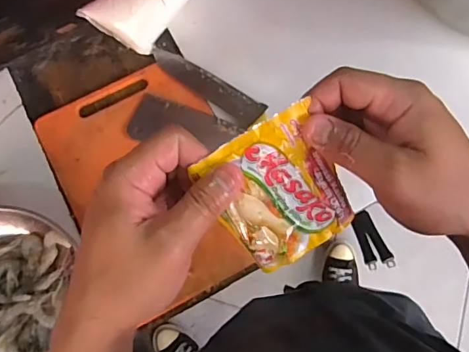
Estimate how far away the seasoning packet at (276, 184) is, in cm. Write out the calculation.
Opposite edges: (189, 177), (311, 101)
True size ≈ 8.8 cm
Apparent size = sqrt((311 - 189)^2 + (177 - 101)^2) = 144 px
Focal length ≈ 480 px
Depth = focal length * true size / apparent size = 480 * 8.8 / 144 = 29.3 cm
